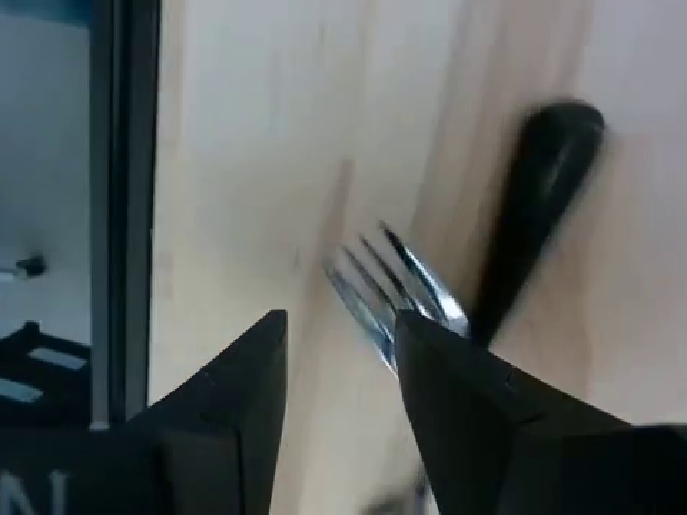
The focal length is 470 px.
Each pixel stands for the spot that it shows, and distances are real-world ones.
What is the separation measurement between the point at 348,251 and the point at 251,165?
33 millimetres

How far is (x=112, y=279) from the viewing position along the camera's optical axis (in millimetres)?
132

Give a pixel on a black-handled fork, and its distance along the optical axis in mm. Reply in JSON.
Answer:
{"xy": [525, 202], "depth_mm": 105}

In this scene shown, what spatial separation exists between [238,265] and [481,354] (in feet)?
0.222

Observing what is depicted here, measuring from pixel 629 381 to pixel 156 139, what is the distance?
0.430 ft

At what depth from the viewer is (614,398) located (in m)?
0.115

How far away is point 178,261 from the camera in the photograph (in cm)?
12.8

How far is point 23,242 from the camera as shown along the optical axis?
0.997 meters

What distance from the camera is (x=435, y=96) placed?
10.5 cm

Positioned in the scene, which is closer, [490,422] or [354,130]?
[490,422]

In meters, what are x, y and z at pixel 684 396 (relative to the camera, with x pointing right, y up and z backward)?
(0.078, -0.032, -0.112)

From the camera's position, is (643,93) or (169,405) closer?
(169,405)

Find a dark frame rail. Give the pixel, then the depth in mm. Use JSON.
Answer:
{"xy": [126, 215], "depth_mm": 127}

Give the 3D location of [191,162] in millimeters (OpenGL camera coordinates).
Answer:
(-40, 25, -120)

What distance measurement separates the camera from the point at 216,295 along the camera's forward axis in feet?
0.421

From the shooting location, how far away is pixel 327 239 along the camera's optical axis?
4.65 inches

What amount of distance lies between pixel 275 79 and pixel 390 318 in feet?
0.214

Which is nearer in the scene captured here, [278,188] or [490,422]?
[490,422]

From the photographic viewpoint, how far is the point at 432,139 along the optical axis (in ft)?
0.353
